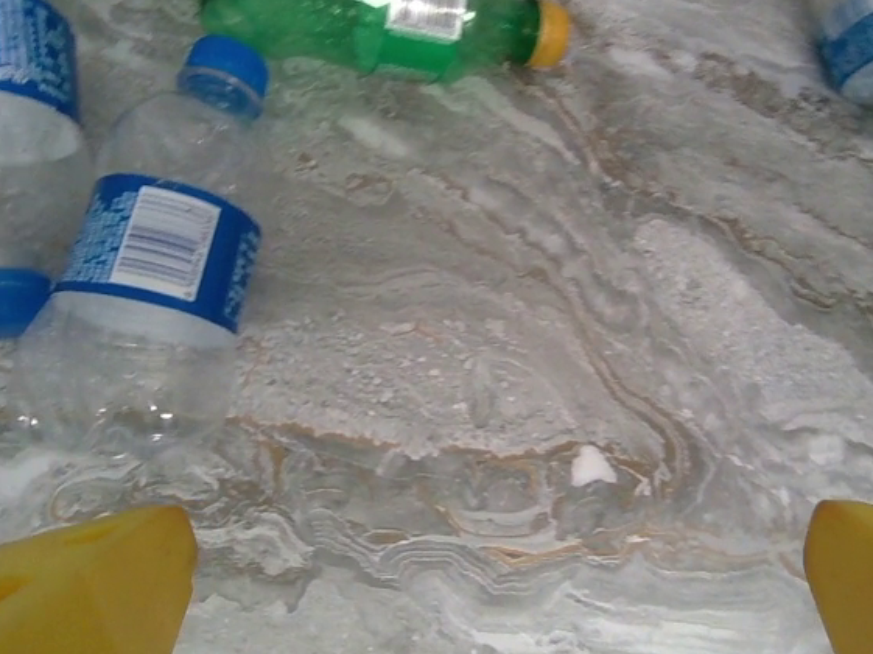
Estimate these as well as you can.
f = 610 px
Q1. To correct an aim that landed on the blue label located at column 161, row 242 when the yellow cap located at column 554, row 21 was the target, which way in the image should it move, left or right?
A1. right

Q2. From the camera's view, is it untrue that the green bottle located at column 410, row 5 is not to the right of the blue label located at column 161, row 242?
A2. yes

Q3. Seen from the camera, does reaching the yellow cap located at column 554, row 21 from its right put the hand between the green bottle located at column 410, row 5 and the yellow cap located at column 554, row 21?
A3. no

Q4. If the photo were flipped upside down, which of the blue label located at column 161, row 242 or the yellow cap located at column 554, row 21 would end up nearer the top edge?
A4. the blue label

